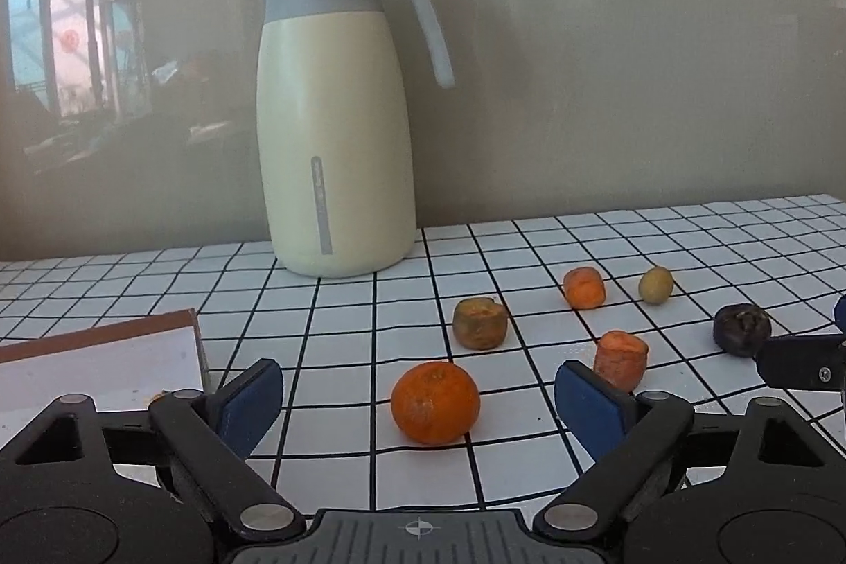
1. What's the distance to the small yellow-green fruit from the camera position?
I'd estimate 0.343 m.
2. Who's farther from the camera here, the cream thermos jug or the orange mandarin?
The cream thermos jug.
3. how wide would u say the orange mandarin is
Something like 0.043 m.
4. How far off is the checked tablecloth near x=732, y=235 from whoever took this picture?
It's about 0.458 m away.
